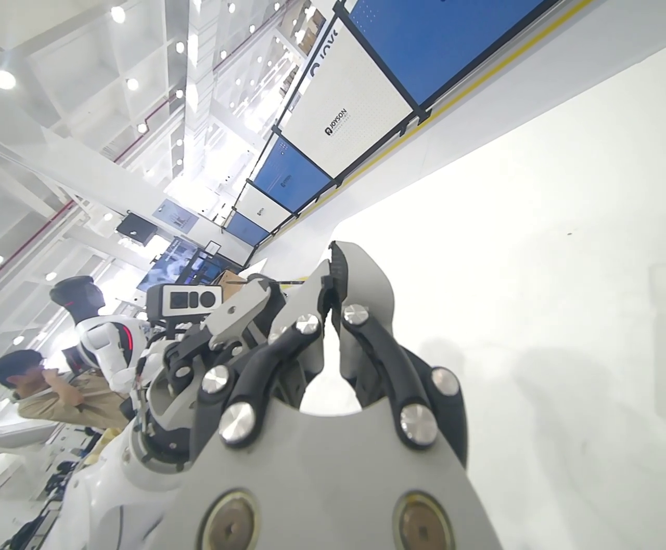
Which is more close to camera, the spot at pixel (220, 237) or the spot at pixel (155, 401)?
the spot at pixel (155, 401)
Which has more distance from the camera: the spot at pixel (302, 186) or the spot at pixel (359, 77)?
the spot at pixel (302, 186)
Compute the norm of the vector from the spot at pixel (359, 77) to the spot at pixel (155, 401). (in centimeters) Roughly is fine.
roughly 218 centimetres
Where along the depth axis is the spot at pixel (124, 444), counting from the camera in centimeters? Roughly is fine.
roughly 19 centimetres
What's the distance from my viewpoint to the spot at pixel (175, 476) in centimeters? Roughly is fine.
roughly 19 centimetres
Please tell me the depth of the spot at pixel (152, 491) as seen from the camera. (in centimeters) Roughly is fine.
roughly 19 centimetres
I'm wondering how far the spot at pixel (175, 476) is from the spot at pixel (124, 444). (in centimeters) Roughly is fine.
roughly 5 centimetres
